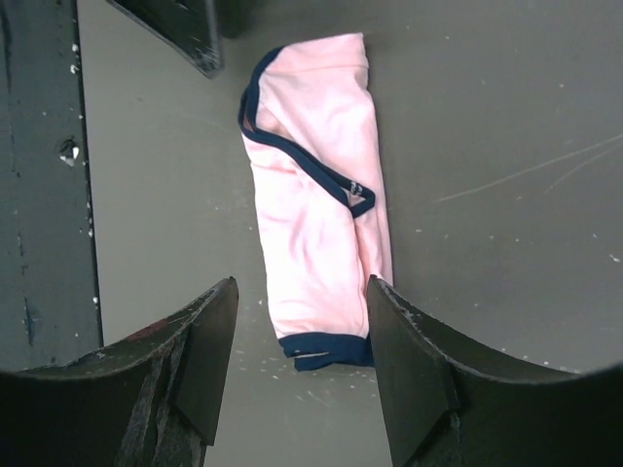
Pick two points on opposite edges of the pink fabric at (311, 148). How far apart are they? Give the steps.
Real size ≈ 19.1 cm
Edge pixels: (298, 44), (335, 333)
Size in the image = √((335 - 298)² + (333 - 44)²) = 291 px
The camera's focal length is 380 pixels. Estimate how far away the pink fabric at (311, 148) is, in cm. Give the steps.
Distance = focal length × real size / size in the image = 380 × 19.1 / 291 = 24.9 cm
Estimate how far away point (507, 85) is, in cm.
25.1
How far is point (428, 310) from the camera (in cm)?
26.2
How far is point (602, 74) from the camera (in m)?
0.24
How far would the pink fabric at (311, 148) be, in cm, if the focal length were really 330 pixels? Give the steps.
Distance = focal length × real size / size in the image = 330 × 19.1 / 291 = 21.7 cm
